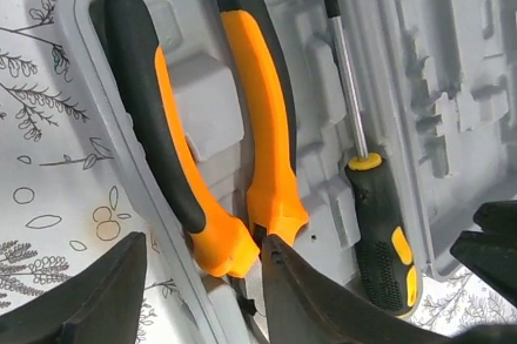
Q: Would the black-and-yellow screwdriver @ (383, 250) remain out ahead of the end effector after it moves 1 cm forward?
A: Yes
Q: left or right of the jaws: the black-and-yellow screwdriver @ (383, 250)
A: right
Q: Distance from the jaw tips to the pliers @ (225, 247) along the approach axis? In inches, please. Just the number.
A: 0.3
